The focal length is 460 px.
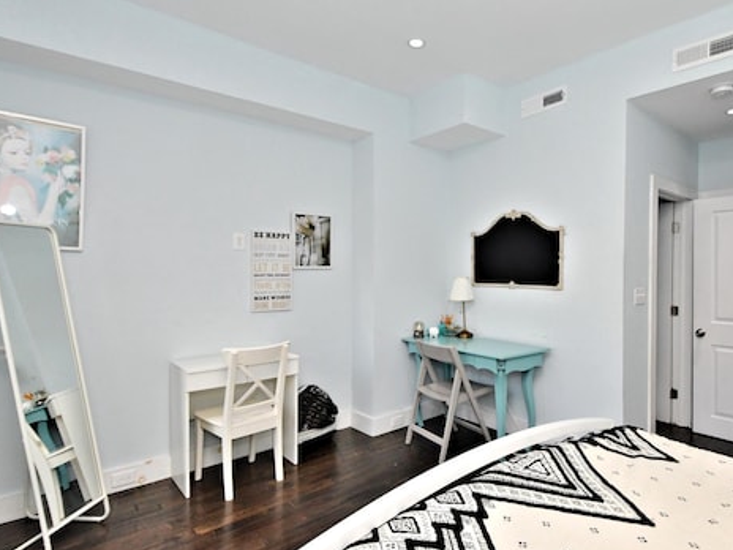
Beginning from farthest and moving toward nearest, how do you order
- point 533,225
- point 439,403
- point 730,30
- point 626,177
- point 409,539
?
1. point 439,403
2. point 533,225
3. point 626,177
4. point 730,30
5. point 409,539

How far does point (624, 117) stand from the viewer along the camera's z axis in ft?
9.32

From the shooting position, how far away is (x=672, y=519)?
1.25 metres

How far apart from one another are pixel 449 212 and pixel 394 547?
3346 millimetres

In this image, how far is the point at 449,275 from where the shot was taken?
418cm

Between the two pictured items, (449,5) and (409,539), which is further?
(449,5)

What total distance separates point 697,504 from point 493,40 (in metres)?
2.70

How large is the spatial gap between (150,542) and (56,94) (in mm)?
2443

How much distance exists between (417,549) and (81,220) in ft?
8.63

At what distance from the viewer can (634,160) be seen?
115 inches

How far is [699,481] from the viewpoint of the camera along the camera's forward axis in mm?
1457

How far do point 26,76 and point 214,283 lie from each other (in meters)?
1.49

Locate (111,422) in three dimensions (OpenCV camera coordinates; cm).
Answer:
(-151, 89, 299)

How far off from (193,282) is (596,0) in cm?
295

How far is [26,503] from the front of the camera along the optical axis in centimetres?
268

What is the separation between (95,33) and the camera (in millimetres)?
2632

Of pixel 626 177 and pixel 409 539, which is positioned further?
pixel 626 177

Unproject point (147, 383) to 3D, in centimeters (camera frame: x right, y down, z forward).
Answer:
(-135, 68, 309)

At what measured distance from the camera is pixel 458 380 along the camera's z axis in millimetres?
3113

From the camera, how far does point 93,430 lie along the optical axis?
278 cm

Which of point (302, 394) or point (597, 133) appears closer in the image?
point (597, 133)

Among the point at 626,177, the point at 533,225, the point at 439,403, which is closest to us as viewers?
the point at 626,177

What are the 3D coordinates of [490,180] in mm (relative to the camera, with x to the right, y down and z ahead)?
(1048, -784, 3776)
